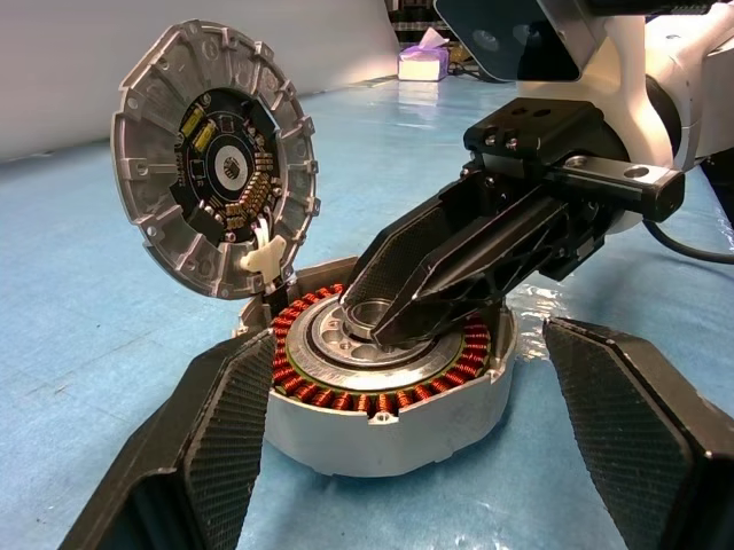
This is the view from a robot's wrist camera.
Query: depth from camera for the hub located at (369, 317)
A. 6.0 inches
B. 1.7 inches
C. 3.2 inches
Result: A.
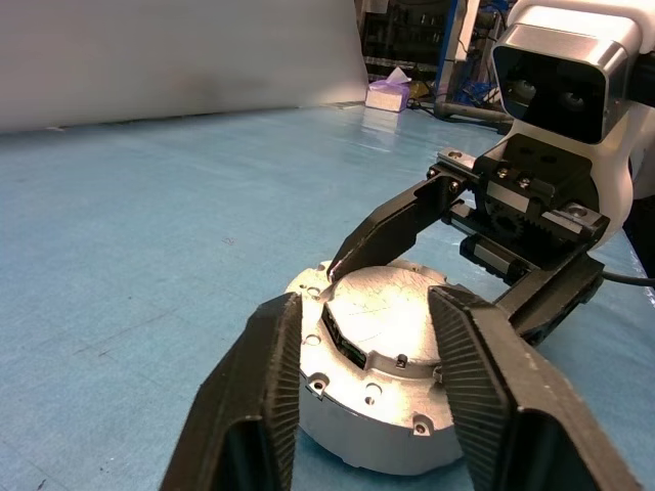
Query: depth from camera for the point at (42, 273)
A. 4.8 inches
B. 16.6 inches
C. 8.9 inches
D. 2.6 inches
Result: C.
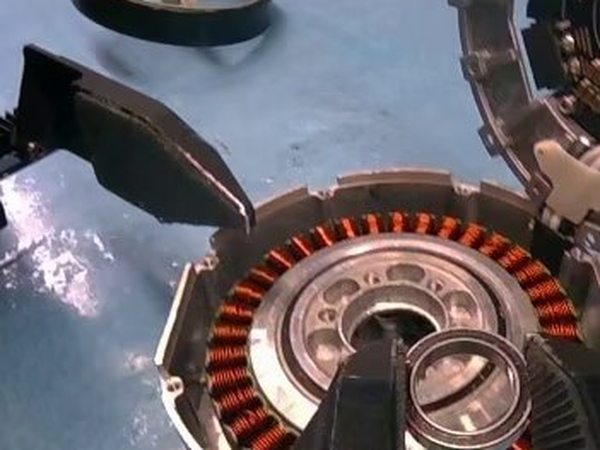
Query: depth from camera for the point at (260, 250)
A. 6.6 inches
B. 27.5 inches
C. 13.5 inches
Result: A.
